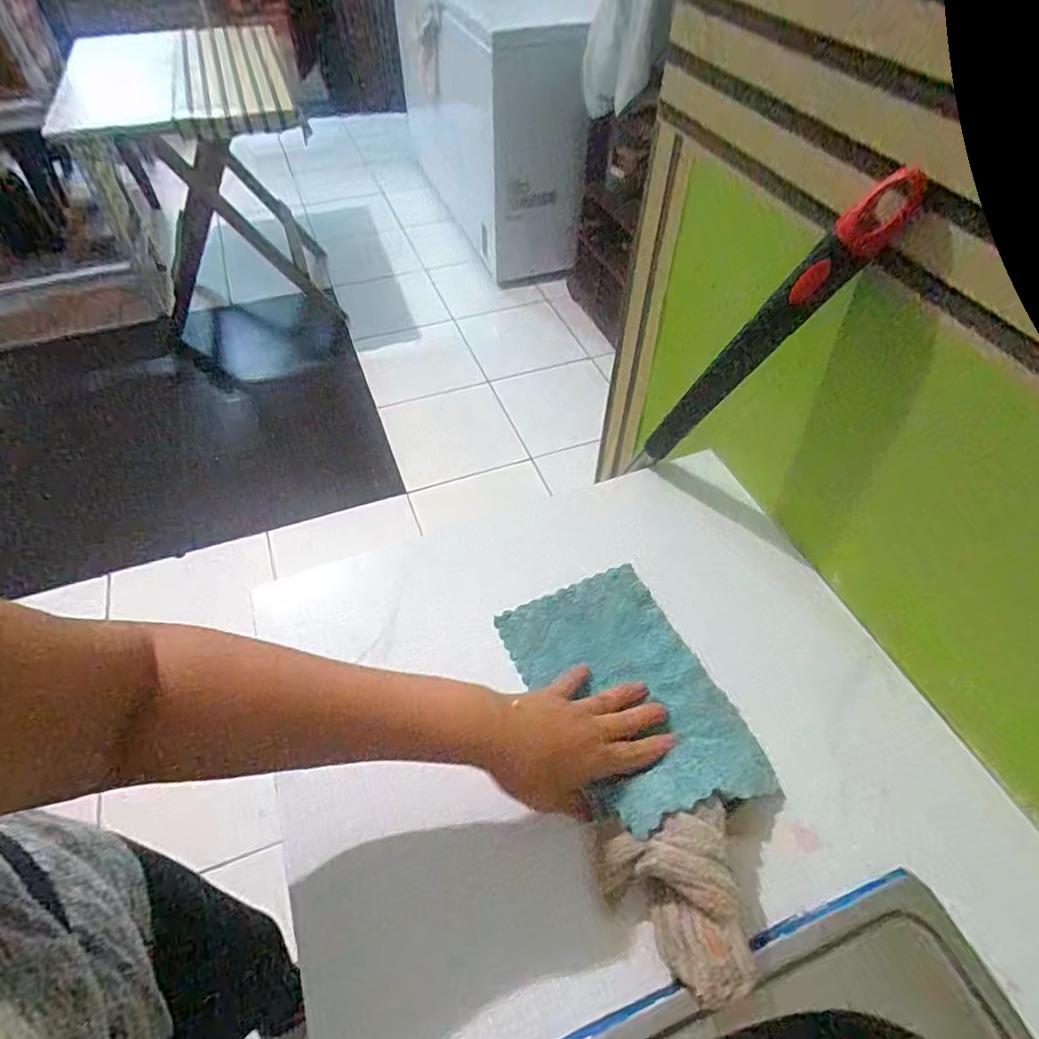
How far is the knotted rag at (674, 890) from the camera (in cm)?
37.4
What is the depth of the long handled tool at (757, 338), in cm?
52.0
